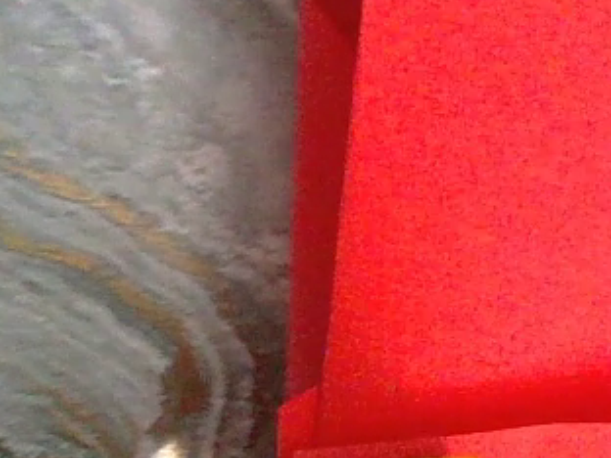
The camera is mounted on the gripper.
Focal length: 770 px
Camera-to-spot at x=275, y=161 range in cm? A rough figure will do.
10 cm.
distance camera the spot at x=46, y=433
I need it in cm. A rough figure will do.
9 cm.
How far into the scene is the spot at x=234, y=345, counting from the camera in cm? A rough figure will do.
10 cm.
Checking: how far is the spot at x=79, y=329 from my camera right now in cm? A rough figure will do.
9 cm.
Does the spot at x=535, y=417 sit beyond the 20 cm mark from the camera?
Nope.
